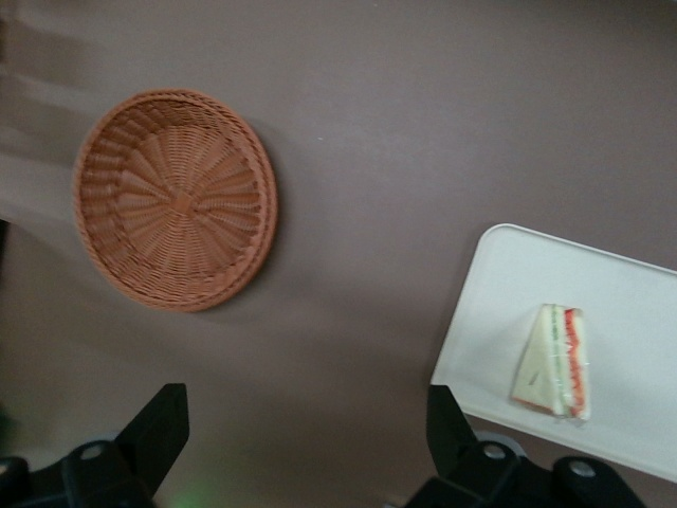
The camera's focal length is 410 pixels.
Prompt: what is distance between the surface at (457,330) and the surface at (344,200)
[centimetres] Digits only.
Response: 24

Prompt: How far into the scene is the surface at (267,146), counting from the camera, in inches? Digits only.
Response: 22

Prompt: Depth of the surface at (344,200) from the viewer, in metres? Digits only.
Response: 0.56

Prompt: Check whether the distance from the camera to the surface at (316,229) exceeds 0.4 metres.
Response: yes

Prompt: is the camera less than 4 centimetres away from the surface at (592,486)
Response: no

